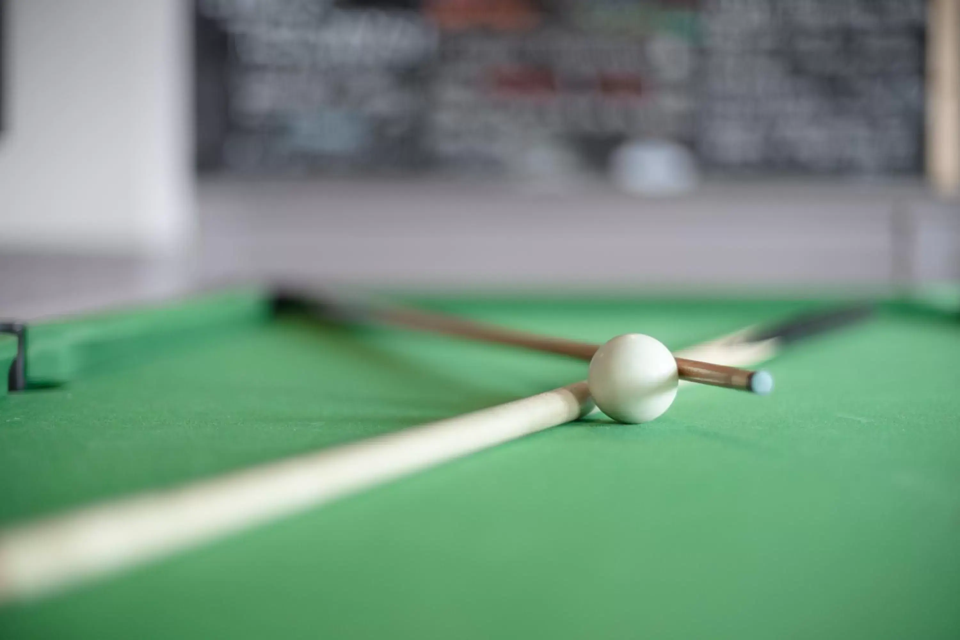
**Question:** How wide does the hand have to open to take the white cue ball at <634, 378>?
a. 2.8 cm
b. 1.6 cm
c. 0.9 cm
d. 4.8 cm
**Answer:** d.

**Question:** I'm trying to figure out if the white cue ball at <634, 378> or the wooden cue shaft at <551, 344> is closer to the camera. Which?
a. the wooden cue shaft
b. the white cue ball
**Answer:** b.

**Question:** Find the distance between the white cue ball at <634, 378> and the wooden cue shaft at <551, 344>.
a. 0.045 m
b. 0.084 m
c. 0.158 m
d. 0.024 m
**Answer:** c.

